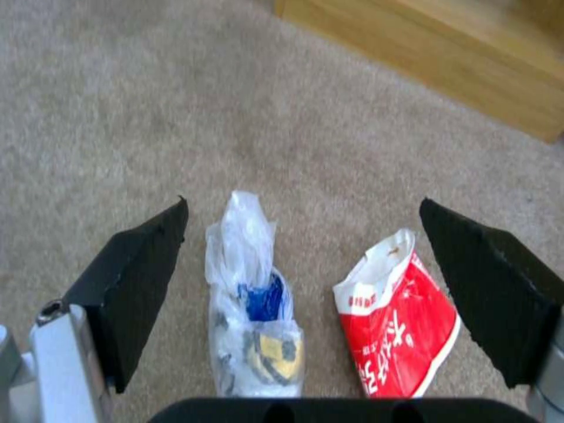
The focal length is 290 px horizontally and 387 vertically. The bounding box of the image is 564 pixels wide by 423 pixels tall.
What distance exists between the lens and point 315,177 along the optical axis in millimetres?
375

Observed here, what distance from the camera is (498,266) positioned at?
8.2 cm

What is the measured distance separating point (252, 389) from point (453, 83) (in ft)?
1.84

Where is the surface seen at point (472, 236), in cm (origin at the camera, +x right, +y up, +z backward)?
(6.2, -0.7, -9.2)

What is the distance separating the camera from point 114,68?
0.38 metres

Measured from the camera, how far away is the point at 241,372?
0.693 feet

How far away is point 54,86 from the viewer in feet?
1.15

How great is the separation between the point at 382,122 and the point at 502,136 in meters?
0.27

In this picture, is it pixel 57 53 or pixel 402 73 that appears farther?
pixel 402 73

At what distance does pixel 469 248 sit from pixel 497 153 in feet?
1.74

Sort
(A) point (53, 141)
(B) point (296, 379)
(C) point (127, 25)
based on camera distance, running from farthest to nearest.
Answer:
(C) point (127, 25) > (A) point (53, 141) > (B) point (296, 379)

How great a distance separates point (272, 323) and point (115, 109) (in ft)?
0.95

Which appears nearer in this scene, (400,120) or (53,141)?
(53,141)

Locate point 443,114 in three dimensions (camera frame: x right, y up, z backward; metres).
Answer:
(0.296, 0.130, -0.523)

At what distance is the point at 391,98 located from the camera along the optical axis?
0.51 meters

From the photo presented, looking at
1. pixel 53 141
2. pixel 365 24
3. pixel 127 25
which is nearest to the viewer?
pixel 53 141

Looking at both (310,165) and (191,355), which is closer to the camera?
(191,355)

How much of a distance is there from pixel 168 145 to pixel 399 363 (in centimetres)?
31.1

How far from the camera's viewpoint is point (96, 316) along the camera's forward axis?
66mm

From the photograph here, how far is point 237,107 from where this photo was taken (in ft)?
1.32

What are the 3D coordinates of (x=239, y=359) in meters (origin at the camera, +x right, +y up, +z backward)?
(-0.032, -0.085, -0.214)

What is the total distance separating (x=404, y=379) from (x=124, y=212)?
0.30 m

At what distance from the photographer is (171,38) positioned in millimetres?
438
